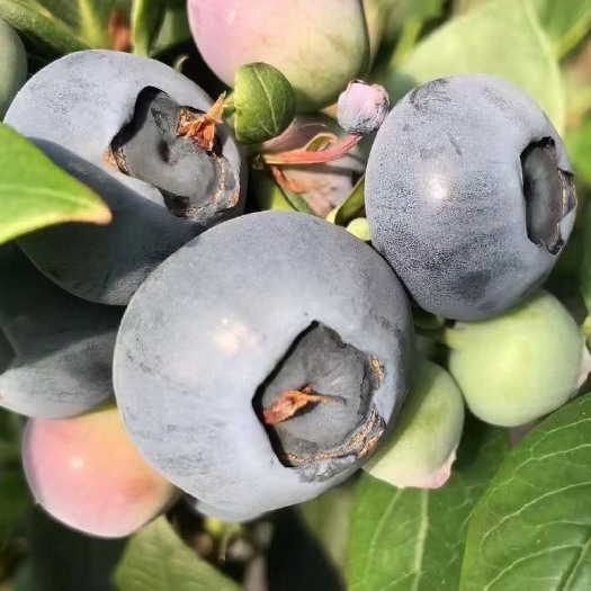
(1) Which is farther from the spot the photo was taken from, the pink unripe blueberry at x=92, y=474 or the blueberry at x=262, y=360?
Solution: The pink unripe blueberry.
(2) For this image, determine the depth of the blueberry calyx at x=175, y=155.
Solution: 0.082 meters.
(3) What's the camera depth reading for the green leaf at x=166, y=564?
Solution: 0.120 meters.
